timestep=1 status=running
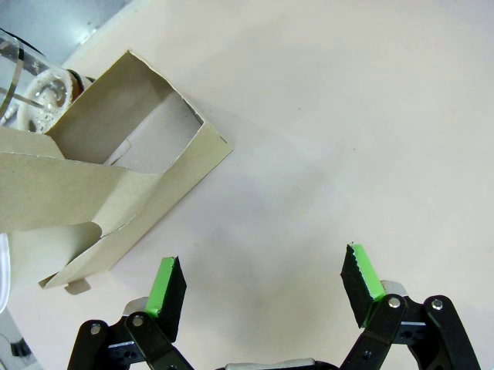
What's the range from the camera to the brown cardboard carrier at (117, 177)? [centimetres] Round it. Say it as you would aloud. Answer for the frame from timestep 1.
fourteen centimetres
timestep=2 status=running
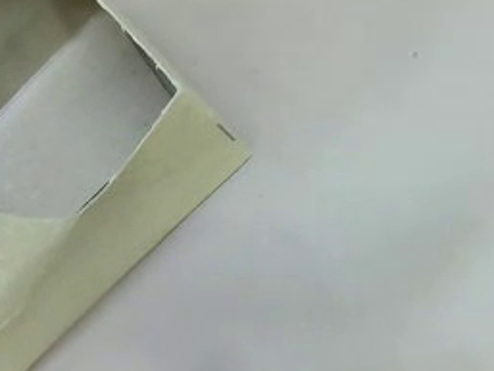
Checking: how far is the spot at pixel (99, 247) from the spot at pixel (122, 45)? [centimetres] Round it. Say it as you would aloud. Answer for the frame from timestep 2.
nine centimetres
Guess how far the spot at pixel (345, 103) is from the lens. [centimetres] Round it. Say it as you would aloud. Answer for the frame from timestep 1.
twenty-three centimetres
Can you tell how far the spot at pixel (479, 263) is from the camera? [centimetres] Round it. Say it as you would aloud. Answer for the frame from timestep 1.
twenty centimetres
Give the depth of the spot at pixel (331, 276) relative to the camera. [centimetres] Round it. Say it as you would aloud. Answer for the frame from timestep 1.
twenty-three centimetres
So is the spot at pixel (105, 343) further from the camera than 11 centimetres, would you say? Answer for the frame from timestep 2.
yes
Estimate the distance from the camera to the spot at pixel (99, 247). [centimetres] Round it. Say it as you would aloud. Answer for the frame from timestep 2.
twenty centimetres
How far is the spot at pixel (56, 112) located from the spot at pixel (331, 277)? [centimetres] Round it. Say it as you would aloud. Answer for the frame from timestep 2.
twelve centimetres
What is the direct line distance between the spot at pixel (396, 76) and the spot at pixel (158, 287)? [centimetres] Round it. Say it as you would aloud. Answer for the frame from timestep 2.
eleven centimetres
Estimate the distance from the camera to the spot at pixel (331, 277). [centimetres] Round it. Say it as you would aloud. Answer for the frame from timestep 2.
twenty-three centimetres
